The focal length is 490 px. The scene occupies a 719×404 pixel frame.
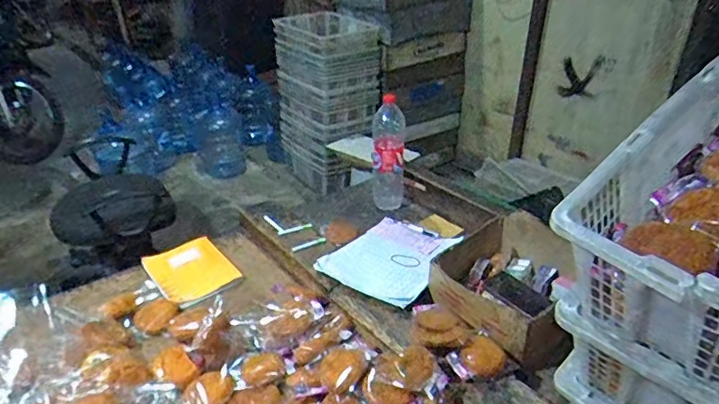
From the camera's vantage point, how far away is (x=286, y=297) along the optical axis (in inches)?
39.04

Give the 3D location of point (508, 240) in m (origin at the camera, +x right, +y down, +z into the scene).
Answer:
(0.337, 0.088, 1.117)

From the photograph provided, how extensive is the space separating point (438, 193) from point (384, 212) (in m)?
0.212

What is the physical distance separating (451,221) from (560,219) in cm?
91.5

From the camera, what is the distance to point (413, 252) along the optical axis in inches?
46.80

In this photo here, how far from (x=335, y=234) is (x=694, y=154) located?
3.783 ft

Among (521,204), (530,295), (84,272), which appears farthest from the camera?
(521,204)

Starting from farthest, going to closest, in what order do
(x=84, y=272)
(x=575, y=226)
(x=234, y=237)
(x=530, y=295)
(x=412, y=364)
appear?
(x=84, y=272) > (x=234, y=237) > (x=530, y=295) > (x=412, y=364) > (x=575, y=226)

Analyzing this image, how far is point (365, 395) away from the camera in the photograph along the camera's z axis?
769 mm

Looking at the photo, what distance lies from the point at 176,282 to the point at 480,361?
708mm

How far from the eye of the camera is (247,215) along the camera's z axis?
1.312m

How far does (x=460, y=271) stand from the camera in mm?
1138

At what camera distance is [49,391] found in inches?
32.88

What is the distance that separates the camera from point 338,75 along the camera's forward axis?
2.577m

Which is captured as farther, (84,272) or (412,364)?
(84,272)

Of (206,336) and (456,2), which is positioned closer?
(206,336)

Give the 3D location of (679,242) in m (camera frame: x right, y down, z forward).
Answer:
(0.325, 0.041, 0.500)

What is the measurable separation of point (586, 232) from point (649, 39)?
1954 mm

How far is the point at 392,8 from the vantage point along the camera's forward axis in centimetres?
255.4

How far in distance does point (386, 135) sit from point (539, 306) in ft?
1.953

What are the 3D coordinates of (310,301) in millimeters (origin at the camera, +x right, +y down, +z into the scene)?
(-98, 198, 982)

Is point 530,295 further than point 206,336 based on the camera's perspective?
Yes

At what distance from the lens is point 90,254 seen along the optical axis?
2.056m
